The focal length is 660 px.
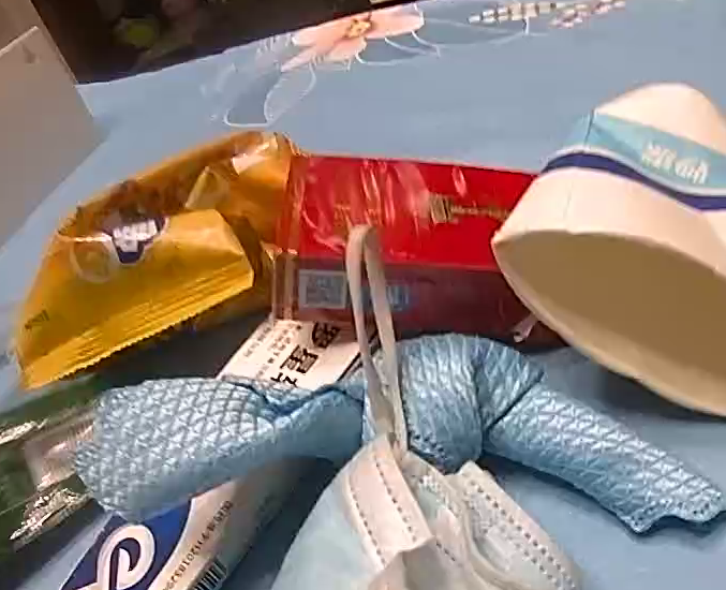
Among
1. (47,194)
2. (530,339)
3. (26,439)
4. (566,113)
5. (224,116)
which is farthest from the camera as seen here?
(47,194)

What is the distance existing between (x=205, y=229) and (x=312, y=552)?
0.111 meters

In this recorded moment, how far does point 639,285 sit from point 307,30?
444mm

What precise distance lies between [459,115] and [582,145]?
6.13 inches

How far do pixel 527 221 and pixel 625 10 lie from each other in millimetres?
309

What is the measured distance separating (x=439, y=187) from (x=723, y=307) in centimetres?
9.2

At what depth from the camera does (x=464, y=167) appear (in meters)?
0.203

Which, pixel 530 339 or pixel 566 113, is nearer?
pixel 530 339

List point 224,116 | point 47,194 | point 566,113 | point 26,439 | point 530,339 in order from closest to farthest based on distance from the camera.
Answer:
1. point 530,339
2. point 26,439
3. point 566,113
4. point 224,116
5. point 47,194

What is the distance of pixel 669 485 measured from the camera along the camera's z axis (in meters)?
0.129

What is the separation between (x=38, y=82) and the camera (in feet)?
1.502

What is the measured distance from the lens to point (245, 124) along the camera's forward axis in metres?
0.405

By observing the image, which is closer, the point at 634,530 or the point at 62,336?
the point at 634,530

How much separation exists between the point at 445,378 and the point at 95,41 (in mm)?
3071

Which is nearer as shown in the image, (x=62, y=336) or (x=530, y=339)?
(x=530, y=339)

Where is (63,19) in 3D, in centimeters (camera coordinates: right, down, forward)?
(-129.5, -126.3, 250.6)

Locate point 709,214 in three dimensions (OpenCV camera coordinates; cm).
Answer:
(8.5, -2.4, 14.9)

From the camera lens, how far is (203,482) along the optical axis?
5.19 inches

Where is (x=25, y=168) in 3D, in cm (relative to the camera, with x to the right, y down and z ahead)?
(-25.7, -10.9, 45.7)

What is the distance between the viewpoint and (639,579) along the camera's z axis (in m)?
0.126

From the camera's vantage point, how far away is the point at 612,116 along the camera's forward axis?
0.573ft

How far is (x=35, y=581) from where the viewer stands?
189 millimetres

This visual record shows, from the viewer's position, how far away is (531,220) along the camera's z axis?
0.139 meters
